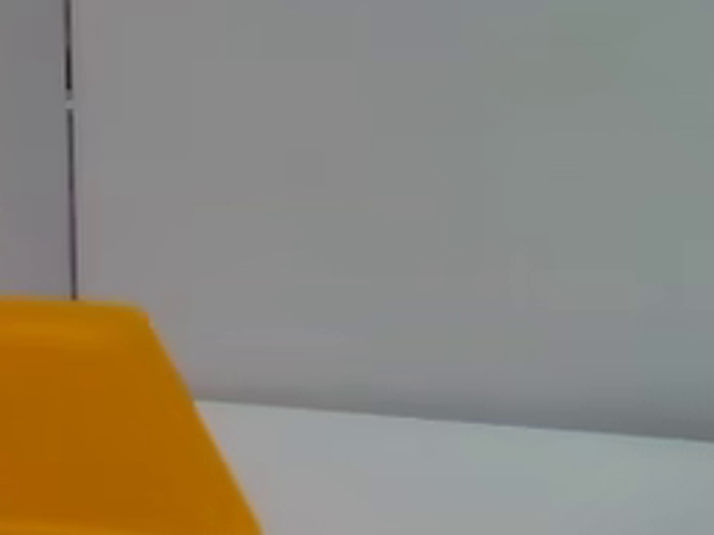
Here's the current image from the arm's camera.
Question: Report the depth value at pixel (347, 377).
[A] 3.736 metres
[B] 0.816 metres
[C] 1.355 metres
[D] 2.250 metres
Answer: [B]

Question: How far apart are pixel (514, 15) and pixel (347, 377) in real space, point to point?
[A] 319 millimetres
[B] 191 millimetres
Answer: [B]

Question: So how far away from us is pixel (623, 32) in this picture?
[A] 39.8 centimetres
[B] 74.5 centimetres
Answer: [B]

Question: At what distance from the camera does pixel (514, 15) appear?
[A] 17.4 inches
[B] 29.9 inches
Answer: [B]

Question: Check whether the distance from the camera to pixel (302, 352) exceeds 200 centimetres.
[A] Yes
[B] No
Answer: [B]

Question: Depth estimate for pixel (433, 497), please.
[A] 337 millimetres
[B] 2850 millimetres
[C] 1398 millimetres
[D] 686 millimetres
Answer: [D]

